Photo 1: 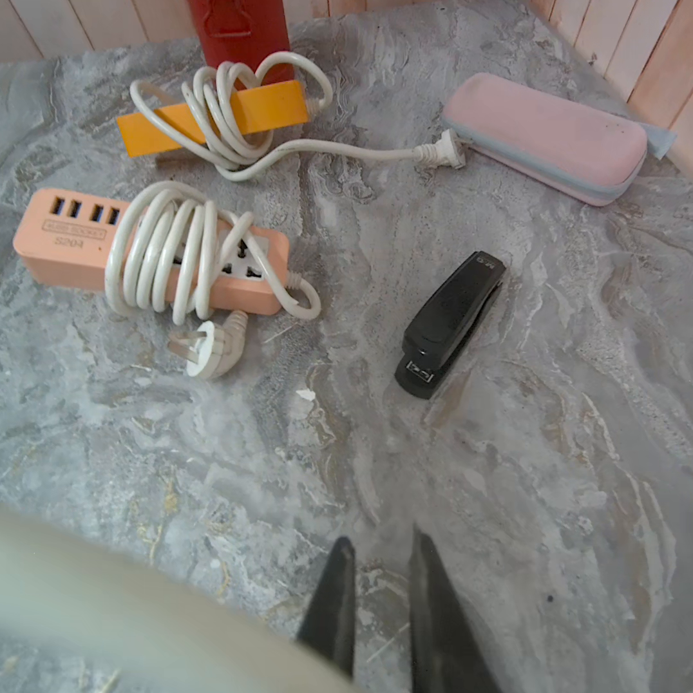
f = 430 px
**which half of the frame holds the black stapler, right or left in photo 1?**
Right.

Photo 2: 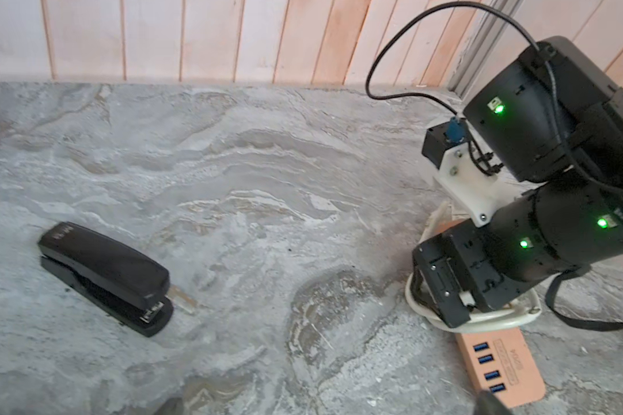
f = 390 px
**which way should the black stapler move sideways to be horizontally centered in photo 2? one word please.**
Right.

